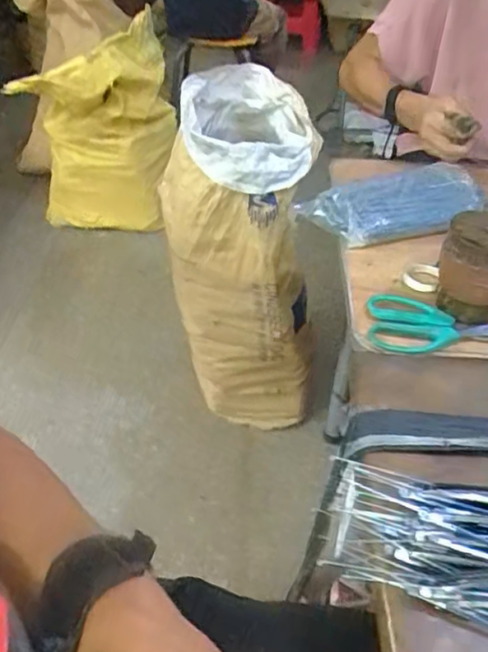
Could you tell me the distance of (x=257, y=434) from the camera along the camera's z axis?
131.3 cm

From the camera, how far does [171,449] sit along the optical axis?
126.4 cm

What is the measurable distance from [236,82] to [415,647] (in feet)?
3.391

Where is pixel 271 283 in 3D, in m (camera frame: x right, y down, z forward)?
(0.049, -0.075, 1.065)

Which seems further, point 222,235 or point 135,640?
point 222,235

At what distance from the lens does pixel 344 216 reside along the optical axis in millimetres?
772

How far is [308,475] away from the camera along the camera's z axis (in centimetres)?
121.6

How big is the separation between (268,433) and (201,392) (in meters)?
0.187

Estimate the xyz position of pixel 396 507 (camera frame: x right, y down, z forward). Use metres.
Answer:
(0.114, 0.135, 0.444)

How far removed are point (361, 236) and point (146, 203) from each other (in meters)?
0.959

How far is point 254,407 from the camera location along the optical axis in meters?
1.287

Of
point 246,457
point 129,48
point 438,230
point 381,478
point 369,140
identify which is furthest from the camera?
point 369,140

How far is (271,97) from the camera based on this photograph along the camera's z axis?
1.129 metres

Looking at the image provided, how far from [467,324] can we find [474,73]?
0.718m

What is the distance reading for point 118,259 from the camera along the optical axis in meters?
1.841

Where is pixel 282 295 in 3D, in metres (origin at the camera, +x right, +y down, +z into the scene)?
(0.071, -0.056, 1.088)

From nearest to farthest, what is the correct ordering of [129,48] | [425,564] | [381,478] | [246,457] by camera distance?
[425,564] → [381,478] → [246,457] → [129,48]

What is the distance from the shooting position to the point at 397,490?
0.459 meters

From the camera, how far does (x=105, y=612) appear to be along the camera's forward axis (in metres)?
0.267

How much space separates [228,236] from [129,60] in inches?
29.54

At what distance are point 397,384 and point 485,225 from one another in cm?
19.2

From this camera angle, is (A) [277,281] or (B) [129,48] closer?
(A) [277,281]

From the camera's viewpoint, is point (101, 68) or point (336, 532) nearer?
point (336, 532)
